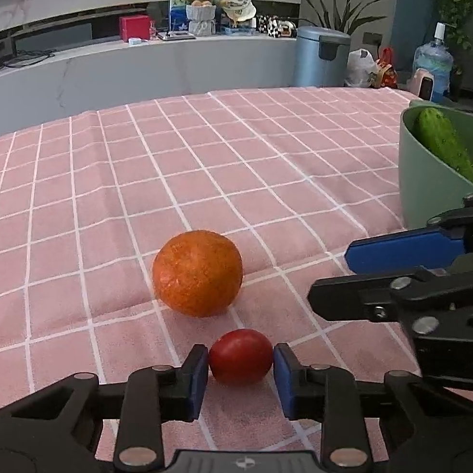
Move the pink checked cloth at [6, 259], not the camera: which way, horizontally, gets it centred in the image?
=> Right.
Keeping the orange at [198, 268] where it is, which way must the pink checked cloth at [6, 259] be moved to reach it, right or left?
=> Right.
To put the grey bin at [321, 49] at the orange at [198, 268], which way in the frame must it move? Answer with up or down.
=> Down.
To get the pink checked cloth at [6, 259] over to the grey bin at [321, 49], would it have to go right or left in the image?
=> Right.
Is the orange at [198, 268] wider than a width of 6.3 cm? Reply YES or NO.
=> NO.
